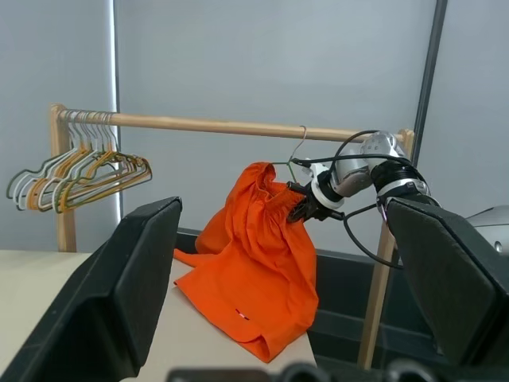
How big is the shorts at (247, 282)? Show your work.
True span ≈ 24.3 cm
Edges: (212, 324), (300, 221)
Span in the image = √((300 − 212)² + (324 − 221)²) = 135 px
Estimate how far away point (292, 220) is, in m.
0.591
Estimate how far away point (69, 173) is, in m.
0.685
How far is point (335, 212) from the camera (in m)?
0.552
